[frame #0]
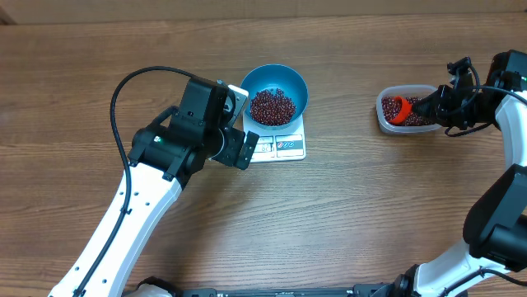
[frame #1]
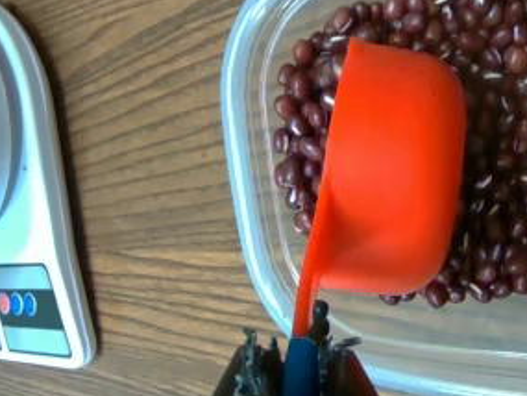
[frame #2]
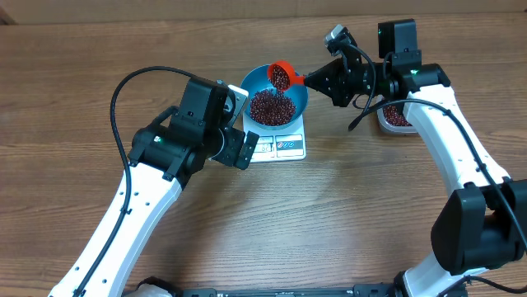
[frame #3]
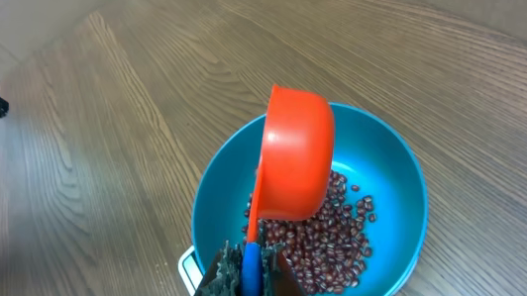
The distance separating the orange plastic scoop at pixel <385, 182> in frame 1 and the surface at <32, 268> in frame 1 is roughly 267 millimeters.
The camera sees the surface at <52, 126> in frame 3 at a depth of 580 millimeters.
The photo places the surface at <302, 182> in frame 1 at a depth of 175 millimeters.
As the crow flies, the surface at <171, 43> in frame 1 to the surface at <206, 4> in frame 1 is 28 millimeters.
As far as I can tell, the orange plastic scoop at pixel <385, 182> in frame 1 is 130 millimeters from the camera.
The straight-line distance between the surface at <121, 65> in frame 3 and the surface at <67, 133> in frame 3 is 160 millimeters.
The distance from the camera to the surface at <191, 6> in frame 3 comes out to 636 millimeters.
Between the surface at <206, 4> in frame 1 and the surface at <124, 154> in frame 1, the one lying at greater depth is the surface at <124, 154> in frame 1.
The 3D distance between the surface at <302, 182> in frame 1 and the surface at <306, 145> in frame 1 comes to 11 millimeters.
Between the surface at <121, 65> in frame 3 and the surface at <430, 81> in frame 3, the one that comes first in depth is the surface at <430, 81> in frame 3.
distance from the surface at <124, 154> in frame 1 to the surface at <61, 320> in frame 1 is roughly 99 millimeters
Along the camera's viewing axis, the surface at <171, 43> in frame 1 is 286 millimeters out.
